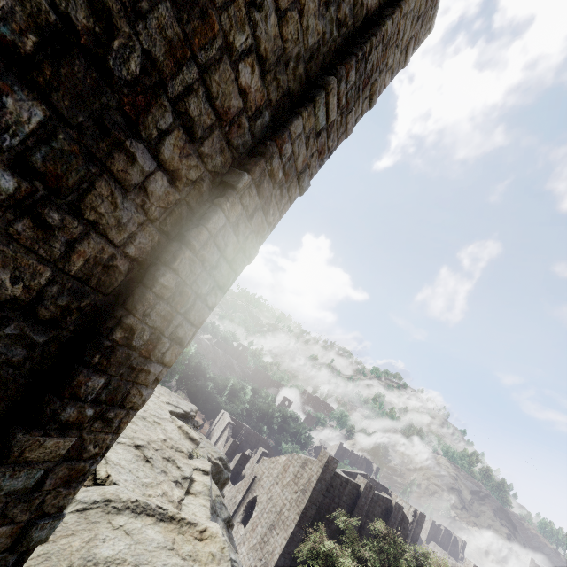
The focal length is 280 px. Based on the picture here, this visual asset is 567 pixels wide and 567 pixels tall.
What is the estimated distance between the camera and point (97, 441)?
3459 millimetres

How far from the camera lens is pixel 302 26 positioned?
12.7ft

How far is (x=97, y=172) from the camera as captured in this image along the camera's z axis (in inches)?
99.7

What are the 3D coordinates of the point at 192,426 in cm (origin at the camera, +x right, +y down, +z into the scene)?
(-507, 798, 1582)

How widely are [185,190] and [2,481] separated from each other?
11.1 ft

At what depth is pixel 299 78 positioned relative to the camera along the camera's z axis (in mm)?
4254

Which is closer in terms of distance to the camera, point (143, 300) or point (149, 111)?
point (149, 111)

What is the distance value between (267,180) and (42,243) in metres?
2.84

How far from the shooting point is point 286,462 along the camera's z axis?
97.5 feet

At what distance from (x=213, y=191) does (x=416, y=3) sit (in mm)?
5955

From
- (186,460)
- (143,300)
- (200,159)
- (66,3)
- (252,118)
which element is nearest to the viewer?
(66,3)

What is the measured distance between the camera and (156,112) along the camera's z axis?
275 centimetres

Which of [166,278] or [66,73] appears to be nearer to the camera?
[66,73]

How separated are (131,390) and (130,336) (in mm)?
863

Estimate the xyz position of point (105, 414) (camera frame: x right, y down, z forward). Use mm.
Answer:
(-2129, 1566, 3398)

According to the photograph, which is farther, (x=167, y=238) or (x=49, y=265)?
(x=167, y=238)

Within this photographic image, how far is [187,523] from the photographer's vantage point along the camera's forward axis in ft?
19.6

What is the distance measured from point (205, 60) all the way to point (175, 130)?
77cm

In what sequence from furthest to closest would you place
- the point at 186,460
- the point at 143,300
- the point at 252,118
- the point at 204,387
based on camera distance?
the point at 204,387
the point at 186,460
the point at 252,118
the point at 143,300

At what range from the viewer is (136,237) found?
3.11m

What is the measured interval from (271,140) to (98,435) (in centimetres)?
446

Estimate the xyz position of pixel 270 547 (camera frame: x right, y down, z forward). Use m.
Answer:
(-1.10, 22.63, 24.34)

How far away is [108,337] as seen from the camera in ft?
9.91
